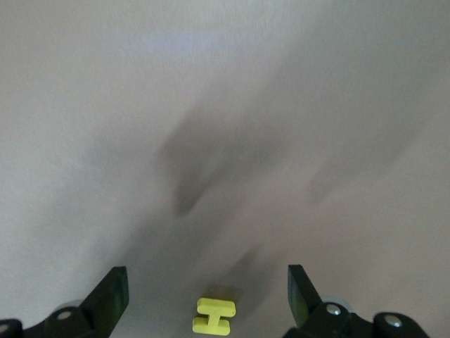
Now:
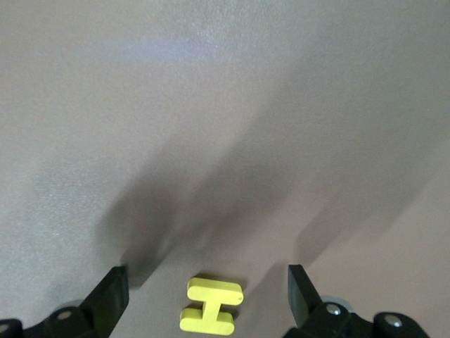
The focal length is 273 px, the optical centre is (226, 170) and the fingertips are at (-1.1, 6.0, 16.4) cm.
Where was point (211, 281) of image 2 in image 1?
[213, 300]
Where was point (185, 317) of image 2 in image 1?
[196, 324]
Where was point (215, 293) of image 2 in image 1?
[216, 309]
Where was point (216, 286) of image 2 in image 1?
[217, 305]
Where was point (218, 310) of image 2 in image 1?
[218, 319]
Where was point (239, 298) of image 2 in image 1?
[233, 313]
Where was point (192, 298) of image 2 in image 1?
[200, 313]
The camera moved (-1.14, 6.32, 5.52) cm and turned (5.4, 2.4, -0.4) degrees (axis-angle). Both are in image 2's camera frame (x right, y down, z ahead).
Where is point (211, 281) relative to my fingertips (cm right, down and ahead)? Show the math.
In image 1: (213, 300)
Lens distortion: small
Without the rotation = (213, 300) rotated by (-5.4, -2.4, 0.4) degrees = (199, 333)
Shift in y = 333 - 281 = 52 px
Pixels from centre = 333 - 170 = 163 px
Depth = (focal length * move down - pixels from centre * move ahead) / shift = (273 * 6.32 - 163 * 5.52) / 52 = (1725.36 - 899.76) / 52 = 825.6 / 52 = 15.9 cm
Right of the camera = (x - centre x) * depth / focal length = (211 - 226) * 15.9 / 273 = -0.9 cm
Down from the camera = (y - centre y) * depth / focal length = (281 - 170) * 15.9 / 273 = 6.5 cm
From the fingertips = (right, down, depth) - fingertips = (-0.9, 6.5, 15.9) - (-1.1, 6.0, 16.4) = (0.2, 0.5, -0.5) cm
Between the fingers? yes
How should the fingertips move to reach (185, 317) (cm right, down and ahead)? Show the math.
In image 1: (196, 324)
Lens distortion: small
Without the rotation = (196, 324) rotated by (-5.4, -2.4, 0.4) degrees = (181, 361)
Shift in y = 361 - 317 = 44 px
Pixels from centre = 361 - 170 = 191 px
Depth = (focal length * move down - pixels from centre * move ahead) / shift = (273 * 6.32 - 191 * 5.52) / 44 = (1725.36 - 1054.32) / 44 = 671.04 / 44 = 15.3 cm
Right of the camera: about -2.3 cm
Down from the camera: about 8.4 cm
From the fingertips = (right, down, depth) - fingertips = (-2.3, 8.4, 15.3) - (-1.1, 6.0, 16.4) = (-1.2, 2.4, -1.1) cm
Between the fingers? no
